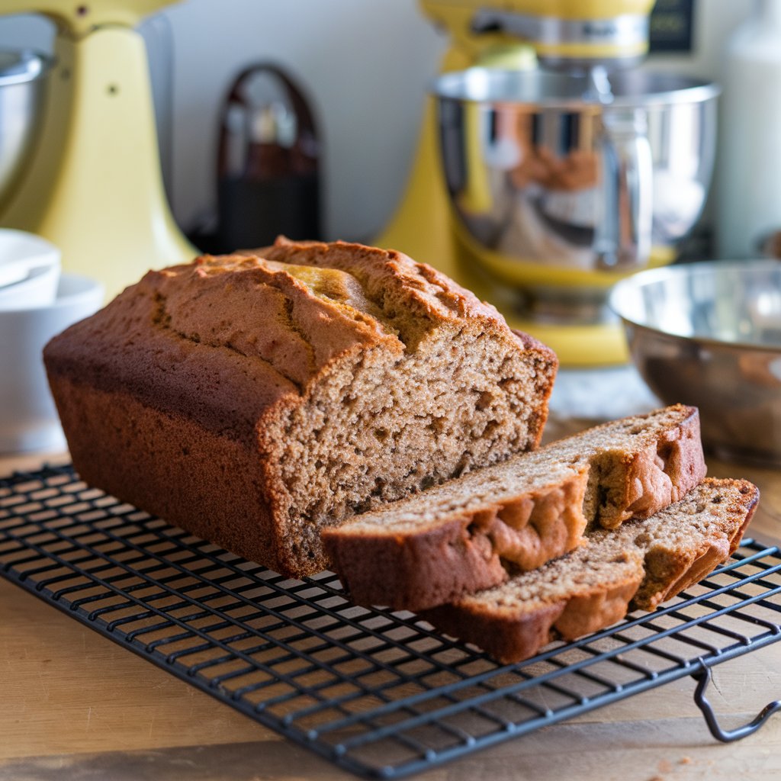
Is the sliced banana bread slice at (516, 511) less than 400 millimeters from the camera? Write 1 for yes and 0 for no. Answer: 0
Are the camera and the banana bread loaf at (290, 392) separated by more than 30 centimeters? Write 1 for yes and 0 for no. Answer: 1
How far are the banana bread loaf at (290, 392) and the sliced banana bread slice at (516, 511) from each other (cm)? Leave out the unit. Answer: 8.1
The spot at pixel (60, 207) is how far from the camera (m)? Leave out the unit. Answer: 0.830
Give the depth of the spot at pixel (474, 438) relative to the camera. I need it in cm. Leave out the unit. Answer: 62.3
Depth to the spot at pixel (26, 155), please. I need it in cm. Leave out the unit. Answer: 83.3
